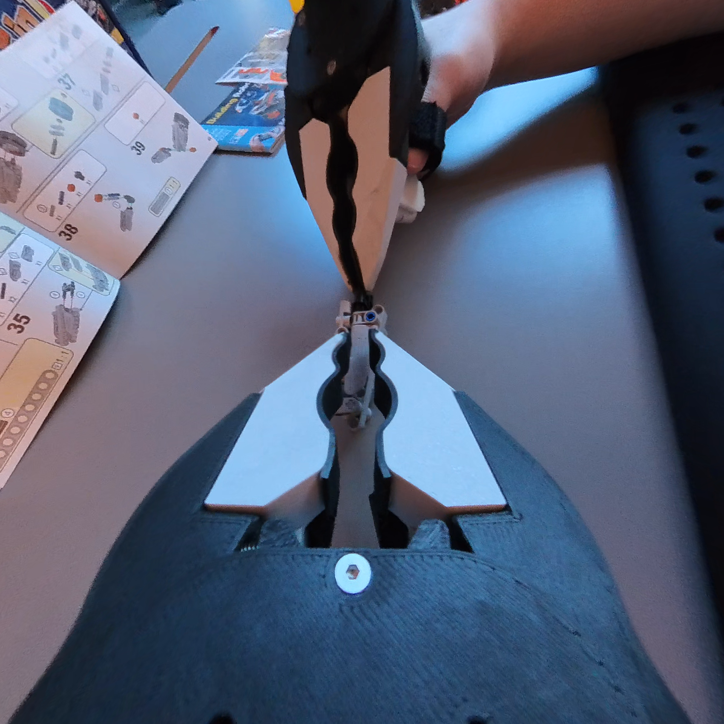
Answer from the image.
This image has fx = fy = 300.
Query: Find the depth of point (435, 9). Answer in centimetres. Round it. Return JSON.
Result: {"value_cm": 35}
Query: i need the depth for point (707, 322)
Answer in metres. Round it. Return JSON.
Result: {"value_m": 0.14}
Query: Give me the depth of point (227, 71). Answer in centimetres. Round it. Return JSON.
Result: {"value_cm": 40}
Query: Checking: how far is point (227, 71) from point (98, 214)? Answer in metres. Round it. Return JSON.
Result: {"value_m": 0.31}
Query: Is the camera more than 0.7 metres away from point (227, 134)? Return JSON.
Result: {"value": false}
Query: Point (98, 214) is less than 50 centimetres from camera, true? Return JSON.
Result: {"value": true}
